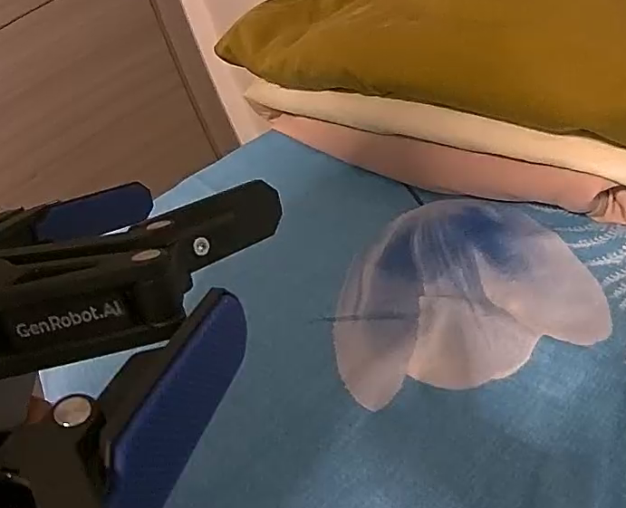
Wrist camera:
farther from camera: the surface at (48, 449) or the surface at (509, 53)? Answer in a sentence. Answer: My answer is the surface at (509, 53).
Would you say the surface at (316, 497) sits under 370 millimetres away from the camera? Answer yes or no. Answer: yes
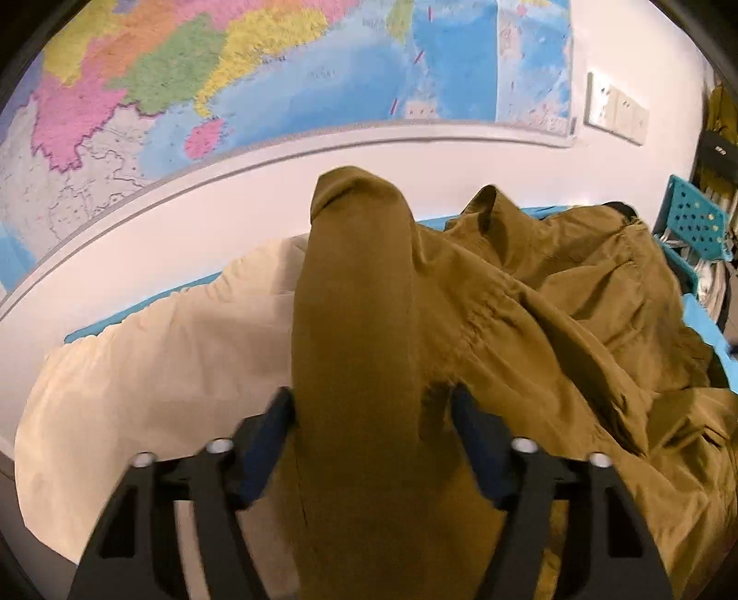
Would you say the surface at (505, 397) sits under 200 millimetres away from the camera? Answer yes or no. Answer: yes
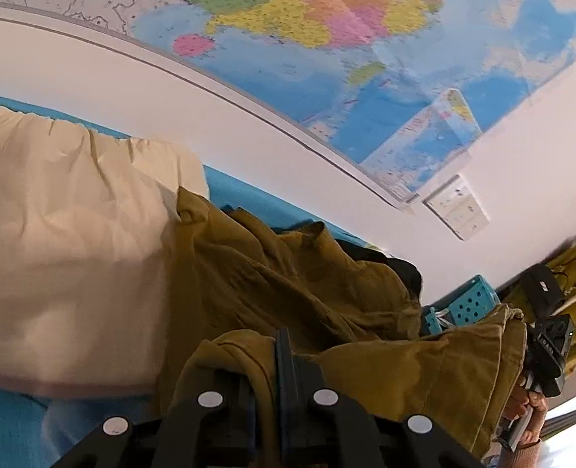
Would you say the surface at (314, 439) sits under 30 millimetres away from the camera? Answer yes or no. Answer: no
